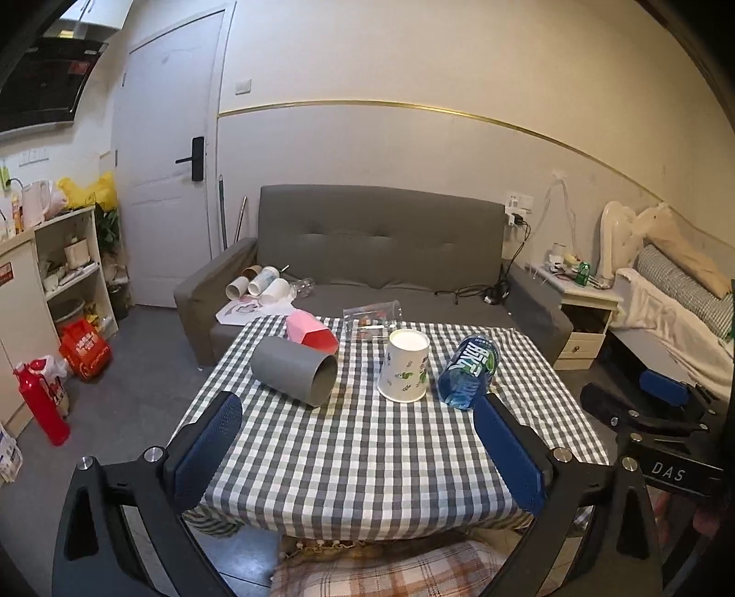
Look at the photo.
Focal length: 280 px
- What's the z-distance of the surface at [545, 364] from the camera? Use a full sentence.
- Relative to the camera, the surface at [545, 364] sits at a depth of 17.6 in.
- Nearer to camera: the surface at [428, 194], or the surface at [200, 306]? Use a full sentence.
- Between the surface at [428, 194] and the surface at [200, 306], the lens is nearest to the surface at [200, 306].
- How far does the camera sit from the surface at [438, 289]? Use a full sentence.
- The surface at [438, 289] has a depth from the camera of 49.6 in.
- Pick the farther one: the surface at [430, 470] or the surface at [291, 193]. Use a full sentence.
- Ranking the surface at [430, 470] and the surface at [291, 193] by depth, the farther comes out as the surface at [291, 193].
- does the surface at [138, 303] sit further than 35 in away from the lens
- yes
